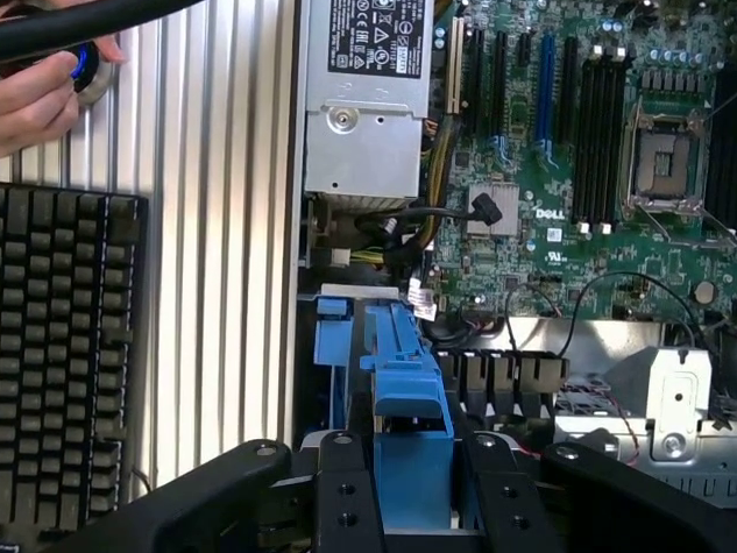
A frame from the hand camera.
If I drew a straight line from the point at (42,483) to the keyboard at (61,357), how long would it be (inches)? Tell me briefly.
About 4.4 inches, straight-line.

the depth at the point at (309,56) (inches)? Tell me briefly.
I'd estimate 9.6 inches.

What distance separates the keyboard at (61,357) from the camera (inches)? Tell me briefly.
About 15.0 inches.

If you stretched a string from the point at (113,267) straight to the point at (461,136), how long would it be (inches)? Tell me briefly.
I'd say 12.5 inches.

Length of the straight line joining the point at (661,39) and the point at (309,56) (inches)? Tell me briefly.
Close to 13.7 inches.

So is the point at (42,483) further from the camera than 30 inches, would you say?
no

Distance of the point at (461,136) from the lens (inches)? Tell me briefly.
It's about 15.8 inches away.

